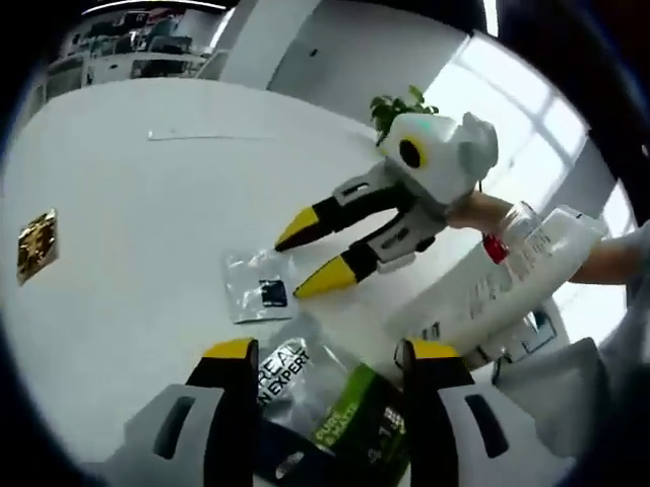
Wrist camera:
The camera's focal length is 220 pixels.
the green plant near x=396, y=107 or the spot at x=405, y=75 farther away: the spot at x=405, y=75
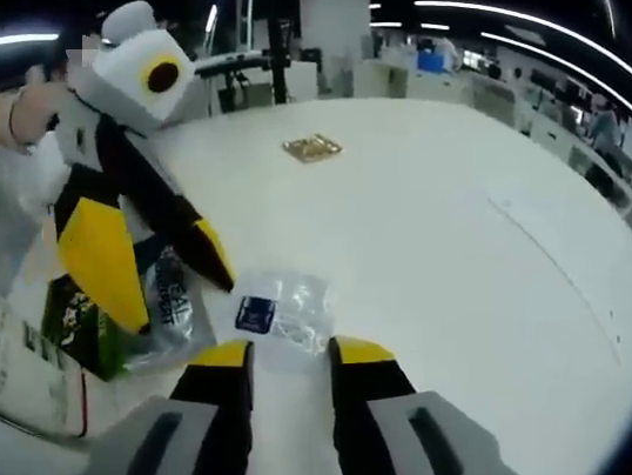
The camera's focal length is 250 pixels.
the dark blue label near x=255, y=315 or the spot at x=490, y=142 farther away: the spot at x=490, y=142
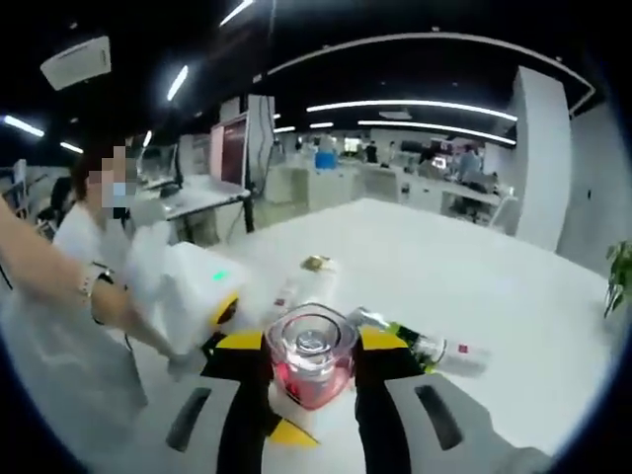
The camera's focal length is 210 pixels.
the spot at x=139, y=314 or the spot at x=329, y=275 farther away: the spot at x=329, y=275
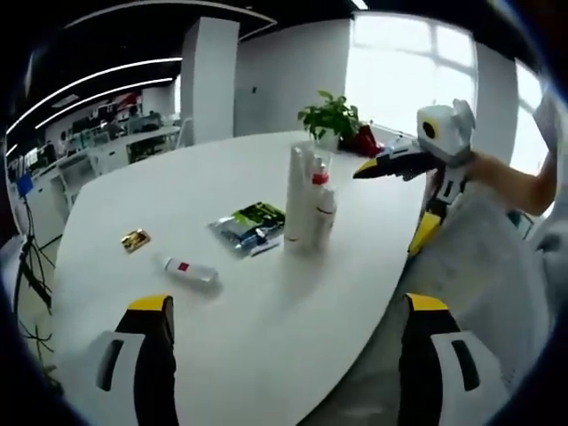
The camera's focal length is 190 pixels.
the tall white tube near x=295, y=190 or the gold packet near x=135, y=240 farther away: the gold packet
